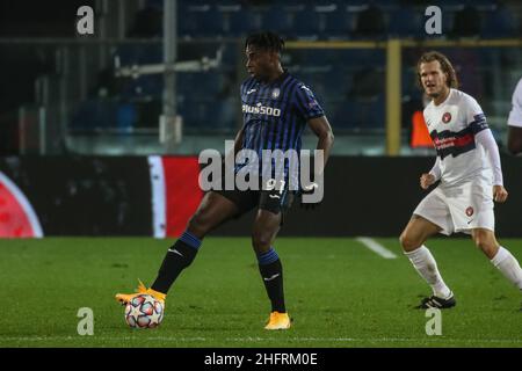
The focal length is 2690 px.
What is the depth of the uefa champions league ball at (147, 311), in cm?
1621.9
